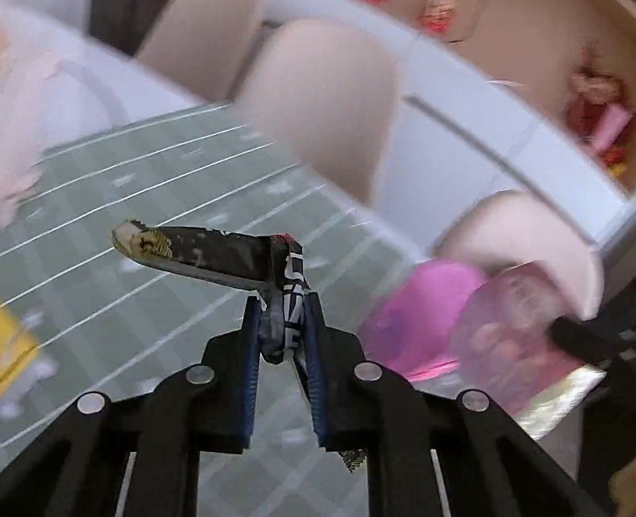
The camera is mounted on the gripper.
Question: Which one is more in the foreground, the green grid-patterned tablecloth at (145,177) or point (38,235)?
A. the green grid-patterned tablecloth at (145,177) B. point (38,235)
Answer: B. point (38,235)

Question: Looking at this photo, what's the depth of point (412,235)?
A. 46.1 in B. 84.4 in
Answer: A. 46.1 in

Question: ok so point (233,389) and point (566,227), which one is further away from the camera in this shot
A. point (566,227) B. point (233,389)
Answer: A. point (566,227)

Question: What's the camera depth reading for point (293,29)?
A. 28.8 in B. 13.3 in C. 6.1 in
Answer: A. 28.8 in

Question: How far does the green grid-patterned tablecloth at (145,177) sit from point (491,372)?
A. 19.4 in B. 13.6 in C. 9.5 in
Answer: B. 13.6 in

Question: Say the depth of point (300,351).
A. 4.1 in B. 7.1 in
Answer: A. 4.1 in

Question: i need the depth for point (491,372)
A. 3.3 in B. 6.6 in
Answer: B. 6.6 in

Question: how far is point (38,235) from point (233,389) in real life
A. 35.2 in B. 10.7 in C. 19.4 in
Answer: B. 10.7 in

